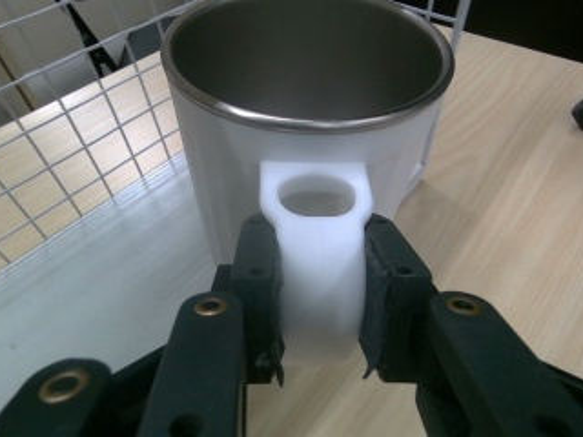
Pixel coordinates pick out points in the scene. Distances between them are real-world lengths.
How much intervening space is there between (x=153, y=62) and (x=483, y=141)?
1.117ft

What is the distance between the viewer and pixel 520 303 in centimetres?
22.9

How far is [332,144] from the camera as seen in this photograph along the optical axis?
0.325 feet

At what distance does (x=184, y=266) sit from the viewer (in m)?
0.235

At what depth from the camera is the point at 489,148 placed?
31.6 centimetres

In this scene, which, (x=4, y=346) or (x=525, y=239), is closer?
(x=4, y=346)

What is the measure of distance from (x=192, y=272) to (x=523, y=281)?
0.196 metres

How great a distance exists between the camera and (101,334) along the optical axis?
20.9cm

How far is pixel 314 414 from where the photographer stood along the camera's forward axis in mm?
194

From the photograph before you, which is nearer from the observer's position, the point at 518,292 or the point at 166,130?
the point at 518,292

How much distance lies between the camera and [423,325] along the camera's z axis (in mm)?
77

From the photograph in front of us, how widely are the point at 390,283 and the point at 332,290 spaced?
1.6 centimetres

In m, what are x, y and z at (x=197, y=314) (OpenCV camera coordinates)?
(-0.016, 0.017, 0.068)

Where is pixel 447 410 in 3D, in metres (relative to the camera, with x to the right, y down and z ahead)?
(0.027, 0.034, 0.070)

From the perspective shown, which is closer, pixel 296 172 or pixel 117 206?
pixel 296 172

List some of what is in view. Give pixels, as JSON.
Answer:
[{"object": "steel-lined white mug", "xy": [305, 117]}]

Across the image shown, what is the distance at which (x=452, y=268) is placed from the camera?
0.804ft

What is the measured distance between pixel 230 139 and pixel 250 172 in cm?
1.4
